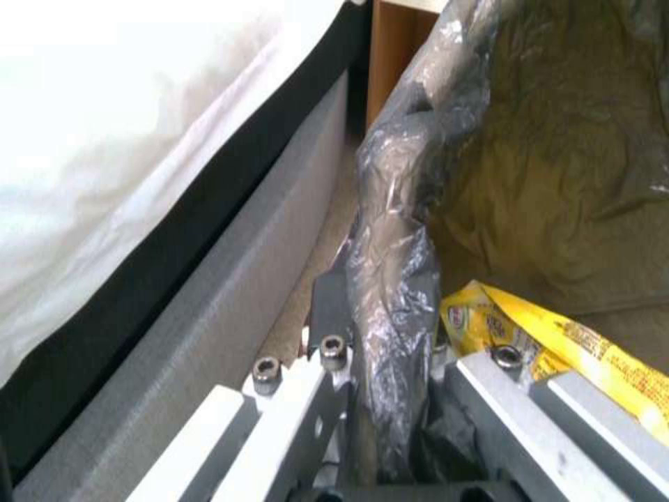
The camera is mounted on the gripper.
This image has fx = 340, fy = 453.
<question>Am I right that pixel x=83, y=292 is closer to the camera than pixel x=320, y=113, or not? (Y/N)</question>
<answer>Y</answer>
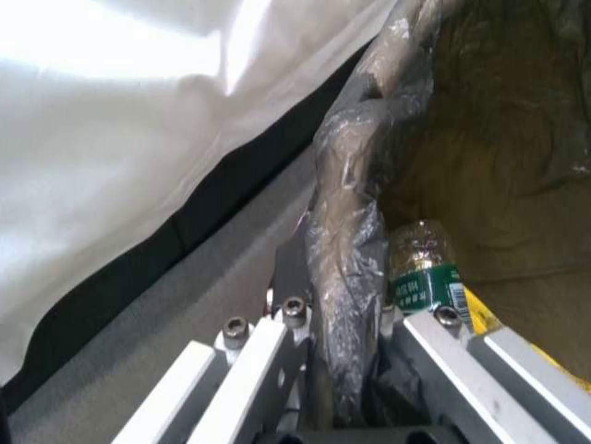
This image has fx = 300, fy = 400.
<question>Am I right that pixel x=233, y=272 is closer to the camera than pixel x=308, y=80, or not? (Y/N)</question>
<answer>N</answer>
